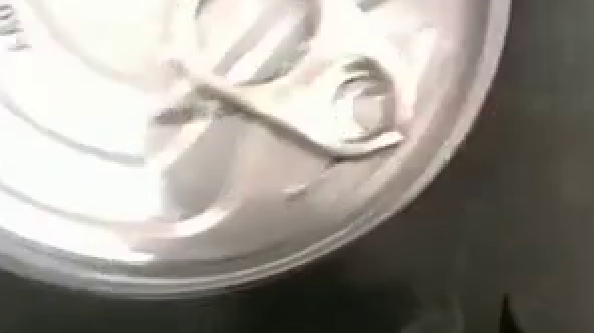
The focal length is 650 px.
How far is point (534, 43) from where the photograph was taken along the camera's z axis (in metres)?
0.162

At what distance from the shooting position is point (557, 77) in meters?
0.161

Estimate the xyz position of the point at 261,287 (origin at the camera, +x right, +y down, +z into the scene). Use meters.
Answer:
(-0.007, 0.027, 0.149)

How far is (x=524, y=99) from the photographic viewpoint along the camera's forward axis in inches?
6.27

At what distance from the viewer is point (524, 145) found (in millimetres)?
157

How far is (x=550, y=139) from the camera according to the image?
0.518 feet

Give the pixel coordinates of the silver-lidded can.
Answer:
(135,61)

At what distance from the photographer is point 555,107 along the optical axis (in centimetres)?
15.9

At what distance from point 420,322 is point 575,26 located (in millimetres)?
110

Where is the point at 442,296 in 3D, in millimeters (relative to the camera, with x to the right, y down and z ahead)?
(35, 31, 151)

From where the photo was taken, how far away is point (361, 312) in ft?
0.490

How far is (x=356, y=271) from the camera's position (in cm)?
15.0

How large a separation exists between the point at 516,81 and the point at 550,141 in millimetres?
18
